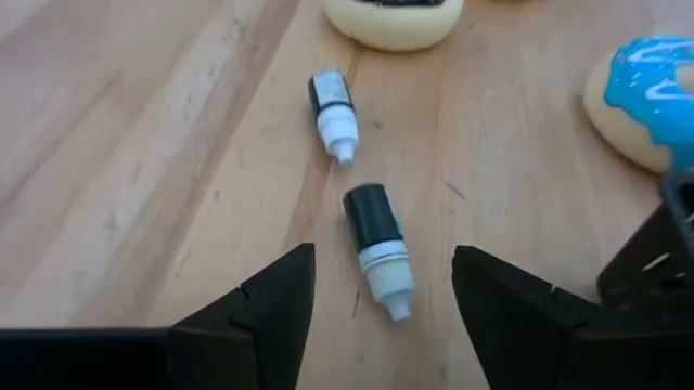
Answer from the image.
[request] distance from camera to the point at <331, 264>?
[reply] 13.5 cm.
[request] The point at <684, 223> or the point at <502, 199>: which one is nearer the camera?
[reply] The point at <684, 223>.
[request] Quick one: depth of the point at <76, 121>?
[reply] 16.2 cm.
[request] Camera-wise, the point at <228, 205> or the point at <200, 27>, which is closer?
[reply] The point at <228, 205>.
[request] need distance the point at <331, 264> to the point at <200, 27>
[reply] 16.5 cm.
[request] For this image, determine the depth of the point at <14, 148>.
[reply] 15.3 cm.
